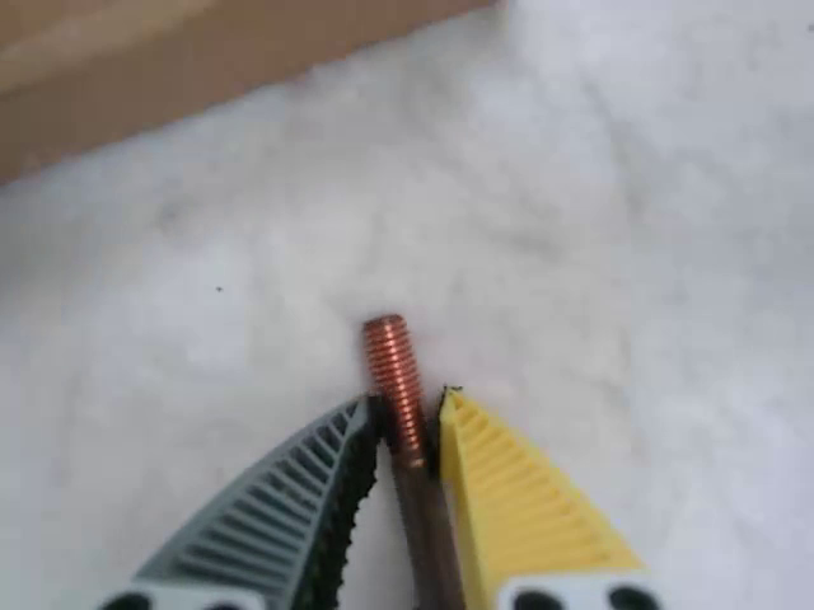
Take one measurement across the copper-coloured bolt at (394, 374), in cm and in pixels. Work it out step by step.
Physical size ≈ 3.1 cm
Edges: (378, 318), (420, 465)
Apparent size = √((420 - 378)² + (465 - 318)²) = 153 px
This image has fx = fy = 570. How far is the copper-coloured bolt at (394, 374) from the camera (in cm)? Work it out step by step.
Distance from the camera = focal length · physical size / apparent size = 570 · 3.1 / 153 = 11.5 cm
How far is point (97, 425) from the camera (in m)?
0.120
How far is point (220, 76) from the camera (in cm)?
9.6
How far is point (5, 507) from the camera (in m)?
0.121
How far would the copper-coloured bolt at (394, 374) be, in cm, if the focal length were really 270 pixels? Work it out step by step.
Distance from the camera = focal length · physical size / apparent size = 270 · 3.1 / 153 = 5.5 cm
